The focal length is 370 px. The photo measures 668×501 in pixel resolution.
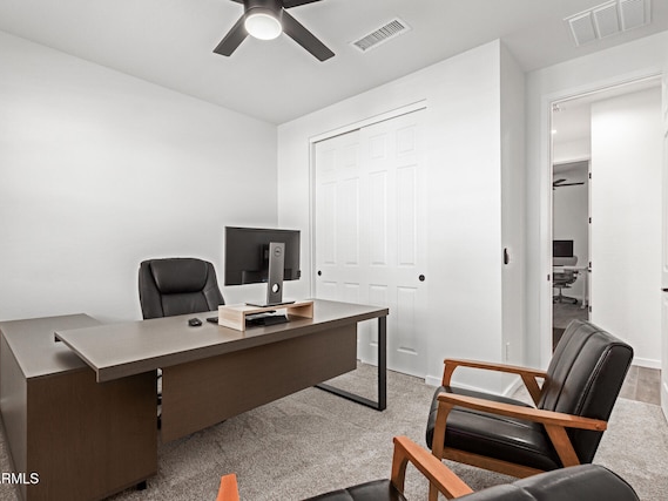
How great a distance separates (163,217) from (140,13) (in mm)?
1734

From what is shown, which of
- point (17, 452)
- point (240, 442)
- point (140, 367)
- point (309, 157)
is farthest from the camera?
point (309, 157)

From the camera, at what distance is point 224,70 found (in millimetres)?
3279

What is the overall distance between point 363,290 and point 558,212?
6573 millimetres

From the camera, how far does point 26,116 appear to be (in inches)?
109

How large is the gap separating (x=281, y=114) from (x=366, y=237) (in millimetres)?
1832

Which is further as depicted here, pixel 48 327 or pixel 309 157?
pixel 309 157

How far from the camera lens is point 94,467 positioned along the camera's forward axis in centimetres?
159

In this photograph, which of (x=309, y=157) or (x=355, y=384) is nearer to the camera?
(x=355, y=384)

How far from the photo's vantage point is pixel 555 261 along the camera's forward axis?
793cm

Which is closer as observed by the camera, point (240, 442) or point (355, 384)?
point (240, 442)

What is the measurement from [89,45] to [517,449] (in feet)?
12.5

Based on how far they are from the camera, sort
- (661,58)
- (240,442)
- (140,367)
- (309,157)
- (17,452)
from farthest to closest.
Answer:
1. (309,157)
2. (661,58)
3. (240,442)
4. (17,452)
5. (140,367)

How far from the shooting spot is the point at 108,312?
320 cm

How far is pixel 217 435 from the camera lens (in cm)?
224

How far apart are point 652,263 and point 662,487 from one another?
8.63 ft

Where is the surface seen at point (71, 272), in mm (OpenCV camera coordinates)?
(-2151, 182, 2983)

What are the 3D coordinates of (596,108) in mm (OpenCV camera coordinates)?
(2809, -1517, 3938)

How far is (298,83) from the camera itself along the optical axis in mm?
3552

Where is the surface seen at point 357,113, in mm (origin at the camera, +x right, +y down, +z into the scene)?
(246, -1433, 3826)

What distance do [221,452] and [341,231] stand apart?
250 cm

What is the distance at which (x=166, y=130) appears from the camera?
359 centimetres

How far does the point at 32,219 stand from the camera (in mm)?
2789
